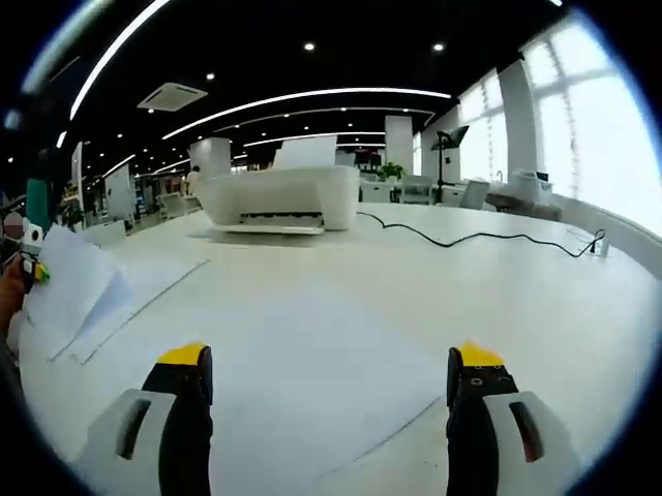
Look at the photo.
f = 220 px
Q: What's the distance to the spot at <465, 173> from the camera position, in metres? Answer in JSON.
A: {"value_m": 3.256}
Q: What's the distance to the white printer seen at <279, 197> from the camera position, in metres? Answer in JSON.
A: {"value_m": 0.496}
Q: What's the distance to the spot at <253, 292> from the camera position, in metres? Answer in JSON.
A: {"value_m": 0.244}
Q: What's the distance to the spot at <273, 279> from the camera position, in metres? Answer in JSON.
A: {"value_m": 0.277}
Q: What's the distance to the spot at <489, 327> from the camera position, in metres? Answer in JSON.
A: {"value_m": 0.158}
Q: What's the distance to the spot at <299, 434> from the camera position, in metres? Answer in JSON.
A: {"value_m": 0.088}
